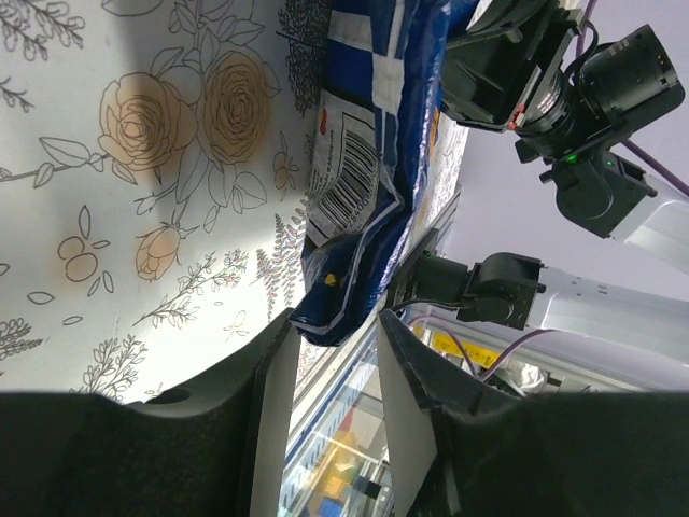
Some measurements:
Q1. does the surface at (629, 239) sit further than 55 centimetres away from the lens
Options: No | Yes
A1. No

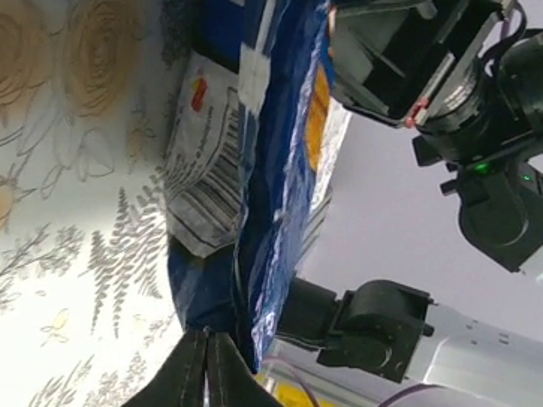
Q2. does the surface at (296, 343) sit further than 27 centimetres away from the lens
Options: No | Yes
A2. Yes

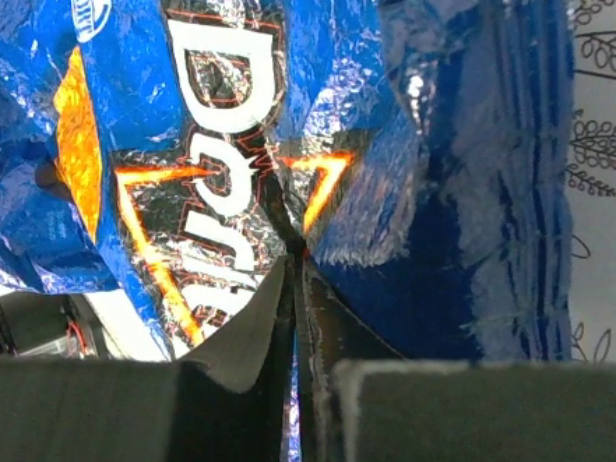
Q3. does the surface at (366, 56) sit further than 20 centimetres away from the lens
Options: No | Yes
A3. No

